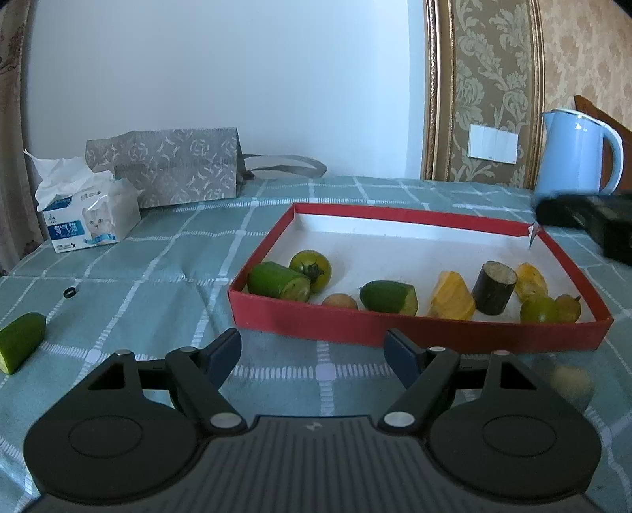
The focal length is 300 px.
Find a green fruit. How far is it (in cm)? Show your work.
Location: (387, 296)
Opposite edges: (359, 293), (417, 299)
Span in the image = √((417 − 359)² + (299 − 293)²) = 58 px
Actual span ≈ 4.2 cm
Depth = focal length × actual span / span in the image = 300 × 4.2 / 58 = 21.7 cm
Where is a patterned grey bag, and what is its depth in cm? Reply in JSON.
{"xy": [174, 166], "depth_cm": 43.1}
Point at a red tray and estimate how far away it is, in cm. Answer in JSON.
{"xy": [255, 312], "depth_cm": 20.0}
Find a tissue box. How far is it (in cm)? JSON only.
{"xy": [97, 216], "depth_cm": 31.5}
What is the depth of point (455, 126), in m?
0.622
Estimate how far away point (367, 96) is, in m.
0.666
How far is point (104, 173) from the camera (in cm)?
32.2
